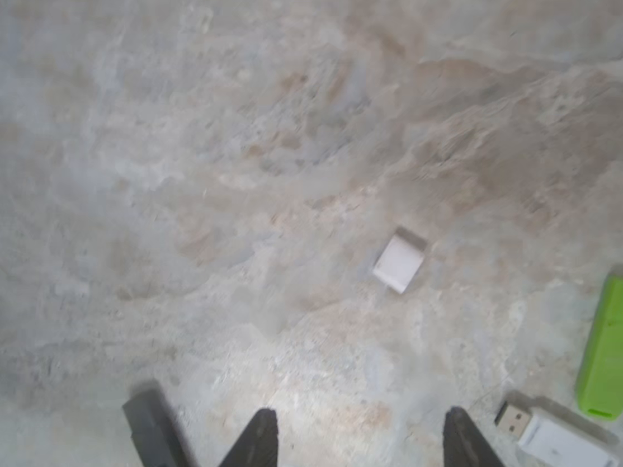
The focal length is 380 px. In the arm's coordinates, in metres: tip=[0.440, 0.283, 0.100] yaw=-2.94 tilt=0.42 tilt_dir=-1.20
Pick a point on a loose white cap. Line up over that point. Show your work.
Loose white cap: at (399, 265)
Where the gripper would land: (374, 316)
Error right in the picture: about 0.011 m
Error up in the picture: about 0.023 m
Picture right, in the arm's axes = (cos(yaw), sin(yaw)) = (cos(-2.94), sin(-2.94)) = (-0.980, -0.200)
Picture up, in the arm's axes = (-sin(yaw), cos(yaw)) = (0.200, -0.980)
Move = error right * picture right + error up * picture up = 0.011 * (-0.980, -0.200) + 0.023 * (0.200, -0.980) = (-0.006, -0.025) m
Target = tip + move = (0.440, 0.283) + (-0.006, -0.025) = (0.434, 0.258) m
Distance to move = sqrt((-0.006)^2 + (-0.025)^2) = 0.026 m
Lined up before the move (within 0.02 m)? 0.026 >= 0.02, so no
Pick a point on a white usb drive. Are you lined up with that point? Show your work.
White usb drive: at (559, 446)
Where the gripper would land: (374, 316)
Error right in the picture: about 0.086 m
Error up in the picture: about -0.054 m
Picture right, in the arm's axes = (cos(yaw), sin(yaw)) = (cos(-2.94), sin(-2.94)) = (-0.980, -0.200)
Picture up, in the arm's axes = (-sin(yaw), cos(yaw)) = (0.200, -0.980)
Move = error right * picture right + error up * picture up = 0.086 * (-0.980, -0.200) + (-0.054) * (0.200, -0.980) = (-0.095, 0.036) m
Target = tip + move = (0.440, 0.283) + (-0.095, 0.036) = (0.345, 0.319) m
Distance to move = sqrt((-0.095)^2 + 0.036^2) = 0.102 m
Lined up (within 0.02 m)? 0.102 >= 0.02, so no
